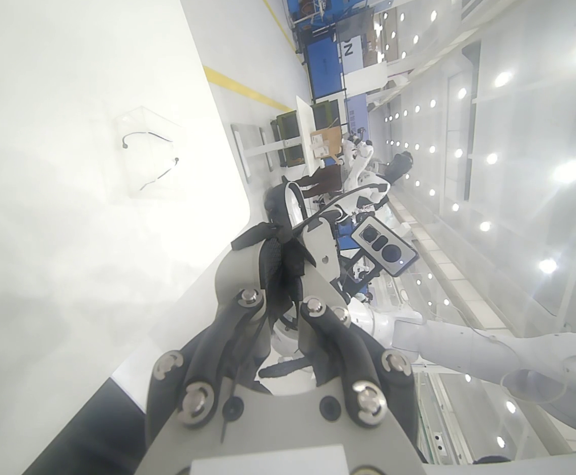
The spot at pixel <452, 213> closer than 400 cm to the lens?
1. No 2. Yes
1
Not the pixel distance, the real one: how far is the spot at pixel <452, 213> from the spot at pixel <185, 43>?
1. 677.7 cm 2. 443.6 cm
1
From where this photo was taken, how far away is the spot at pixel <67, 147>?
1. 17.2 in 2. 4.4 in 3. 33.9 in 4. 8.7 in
4
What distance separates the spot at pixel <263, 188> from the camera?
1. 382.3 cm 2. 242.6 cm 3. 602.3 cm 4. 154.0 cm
2
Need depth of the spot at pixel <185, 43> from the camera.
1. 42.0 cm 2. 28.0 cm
1
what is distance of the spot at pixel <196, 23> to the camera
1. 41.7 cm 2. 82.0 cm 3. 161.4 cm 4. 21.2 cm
3
